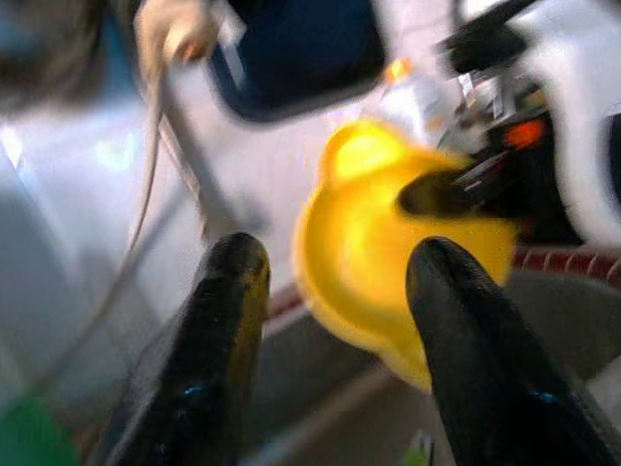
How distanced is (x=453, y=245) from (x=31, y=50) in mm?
408

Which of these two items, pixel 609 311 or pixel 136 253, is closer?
pixel 609 311

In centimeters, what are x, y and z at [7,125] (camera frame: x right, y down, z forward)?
(-32.3, -11.5, 42.9)

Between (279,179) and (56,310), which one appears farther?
(279,179)

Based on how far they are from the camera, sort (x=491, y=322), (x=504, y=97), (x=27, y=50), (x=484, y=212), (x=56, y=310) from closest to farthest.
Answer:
(x=491, y=322), (x=484, y=212), (x=27, y=50), (x=56, y=310), (x=504, y=97)

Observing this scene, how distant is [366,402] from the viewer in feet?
1.616

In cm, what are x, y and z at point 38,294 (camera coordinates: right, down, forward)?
(-29.4, 6.7, 43.5)

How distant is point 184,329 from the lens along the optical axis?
0.204ft

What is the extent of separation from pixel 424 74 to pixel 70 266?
0.590 metres

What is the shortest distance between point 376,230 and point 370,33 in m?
0.455

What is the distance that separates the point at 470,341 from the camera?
0.224 feet

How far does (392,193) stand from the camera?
21.6 cm

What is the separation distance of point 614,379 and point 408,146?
13.6cm

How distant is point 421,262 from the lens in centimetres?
9.2

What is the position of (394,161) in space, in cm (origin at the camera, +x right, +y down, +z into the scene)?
(4.4, -3.7, 21.0)

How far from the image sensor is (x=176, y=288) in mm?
493

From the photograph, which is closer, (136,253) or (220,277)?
(220,277)

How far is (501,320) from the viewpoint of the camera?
67mm

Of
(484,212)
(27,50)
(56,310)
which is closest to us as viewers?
(484,212)

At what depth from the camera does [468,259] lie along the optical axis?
8.6cm

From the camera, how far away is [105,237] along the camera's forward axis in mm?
464

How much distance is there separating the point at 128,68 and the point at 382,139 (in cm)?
37.5

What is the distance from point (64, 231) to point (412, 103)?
46.9 cm
